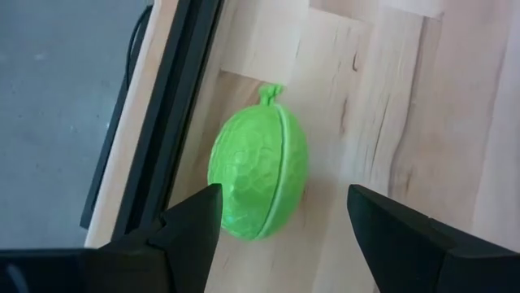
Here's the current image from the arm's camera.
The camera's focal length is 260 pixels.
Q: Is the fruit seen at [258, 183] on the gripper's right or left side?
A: Left
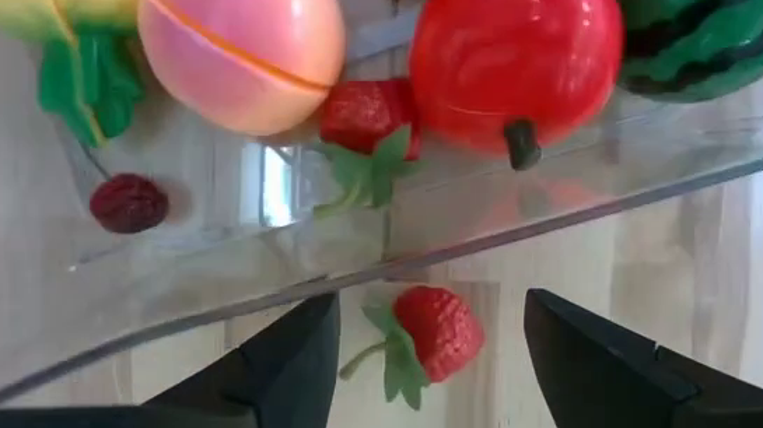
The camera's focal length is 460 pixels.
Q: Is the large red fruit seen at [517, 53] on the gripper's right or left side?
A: Right
